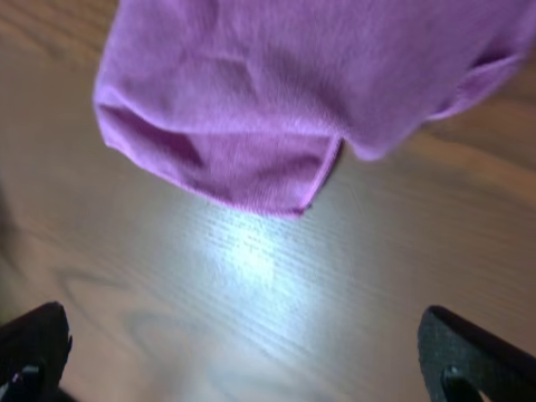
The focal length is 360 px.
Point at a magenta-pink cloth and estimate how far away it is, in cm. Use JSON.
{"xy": [243, 82], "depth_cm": 19.6}
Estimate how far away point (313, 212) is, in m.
0.233
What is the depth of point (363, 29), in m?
0.185
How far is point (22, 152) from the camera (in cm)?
35.1
